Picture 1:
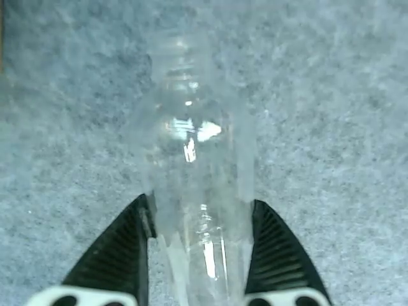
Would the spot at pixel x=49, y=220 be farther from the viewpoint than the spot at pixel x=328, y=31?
Yes
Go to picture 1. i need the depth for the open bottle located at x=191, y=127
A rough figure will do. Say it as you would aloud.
Twelve centimetres
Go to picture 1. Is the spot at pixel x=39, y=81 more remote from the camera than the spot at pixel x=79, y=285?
Yes
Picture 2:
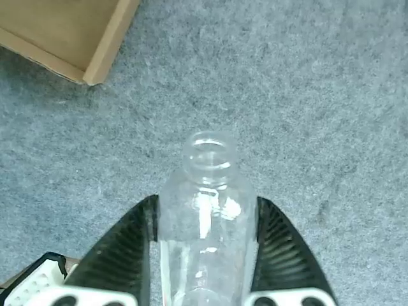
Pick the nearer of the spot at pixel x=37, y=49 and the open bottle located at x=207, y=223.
The open bottle located at x=207, y=223
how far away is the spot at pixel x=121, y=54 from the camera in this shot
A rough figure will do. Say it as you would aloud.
Twenty-two centimetres
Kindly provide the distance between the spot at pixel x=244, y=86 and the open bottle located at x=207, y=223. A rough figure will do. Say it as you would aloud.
Thirteen centimetres
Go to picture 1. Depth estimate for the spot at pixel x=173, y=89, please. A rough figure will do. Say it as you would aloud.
Eleven centimetres
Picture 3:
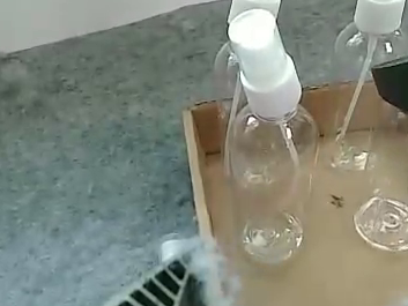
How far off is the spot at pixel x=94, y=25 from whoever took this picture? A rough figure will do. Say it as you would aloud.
Forty-six centimetres
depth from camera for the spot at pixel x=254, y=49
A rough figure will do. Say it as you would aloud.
Nineteen centimetres
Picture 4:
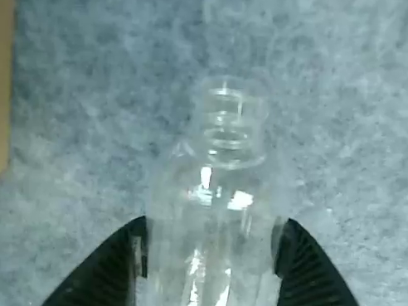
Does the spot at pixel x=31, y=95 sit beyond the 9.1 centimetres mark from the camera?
Yes
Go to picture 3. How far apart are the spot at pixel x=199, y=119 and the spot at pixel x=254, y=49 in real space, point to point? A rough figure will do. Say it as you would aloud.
Fourteen centimetres
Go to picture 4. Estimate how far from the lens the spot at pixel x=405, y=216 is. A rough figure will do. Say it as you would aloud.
Thirteen centimetres
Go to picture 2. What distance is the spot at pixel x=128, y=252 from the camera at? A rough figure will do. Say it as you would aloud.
Nine centimetres
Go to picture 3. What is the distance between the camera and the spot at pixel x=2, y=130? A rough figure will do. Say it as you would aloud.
Thirty-eight centimetres
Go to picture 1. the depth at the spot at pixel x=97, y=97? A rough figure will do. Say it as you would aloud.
Twelve centimetres
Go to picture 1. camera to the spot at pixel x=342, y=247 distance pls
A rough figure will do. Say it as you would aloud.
Fifteen centimetres
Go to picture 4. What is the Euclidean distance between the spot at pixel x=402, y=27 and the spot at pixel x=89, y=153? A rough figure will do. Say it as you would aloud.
Ten centimetres
